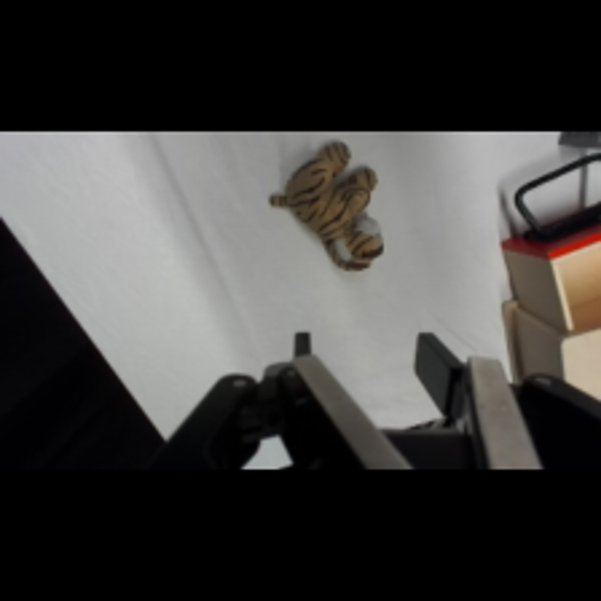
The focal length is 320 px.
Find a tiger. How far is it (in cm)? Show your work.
Position in the image: (334, 210)
Edges: (301, 169), (382, 243)
Apparent size = √((382 - 301)² + (243 - 169)²) = 110 px
Physical size ≈ 11.9 cm
Depth = focal length · physical size / apparent size = 320 · 11.9 / 110 = 34.6 cm
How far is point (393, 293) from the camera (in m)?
0.43
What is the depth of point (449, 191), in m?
0.39
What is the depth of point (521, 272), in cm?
39.0
